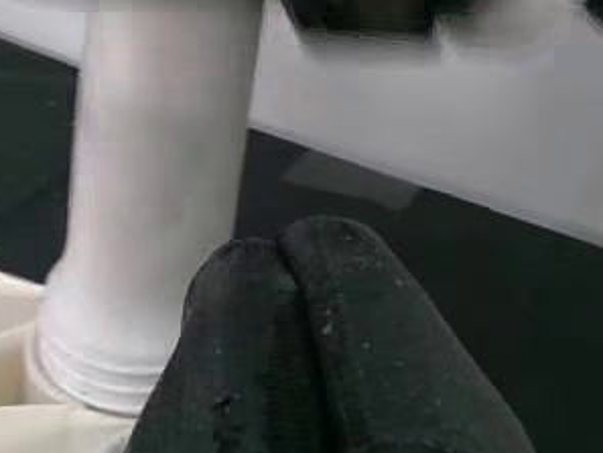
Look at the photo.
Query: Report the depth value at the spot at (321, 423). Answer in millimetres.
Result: 66
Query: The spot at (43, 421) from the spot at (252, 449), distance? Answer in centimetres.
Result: 12.5
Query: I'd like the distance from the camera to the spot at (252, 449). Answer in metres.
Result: 0.062
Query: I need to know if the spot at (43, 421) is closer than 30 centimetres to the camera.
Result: yes
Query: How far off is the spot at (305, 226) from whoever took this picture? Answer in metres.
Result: 0.090
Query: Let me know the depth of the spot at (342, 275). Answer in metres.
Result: 0.079
